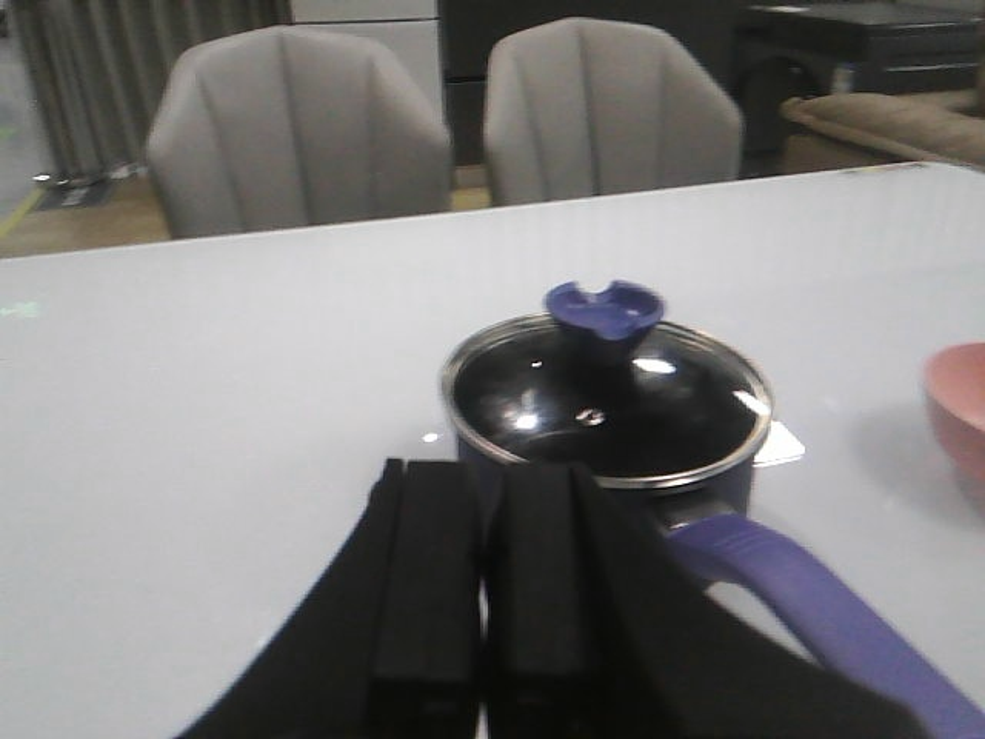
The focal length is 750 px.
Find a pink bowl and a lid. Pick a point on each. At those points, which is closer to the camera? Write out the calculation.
Pink bowl: pixel (956, 370), depth ≈ 47.8 cm
Lid: pixel (665, 416), depth ≈ 36.5 cm
Depths: 36.5 < 47.8
Closer to the camera: lid
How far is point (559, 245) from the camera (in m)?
0.817
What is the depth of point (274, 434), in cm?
51.5
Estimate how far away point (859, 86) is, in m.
1.863
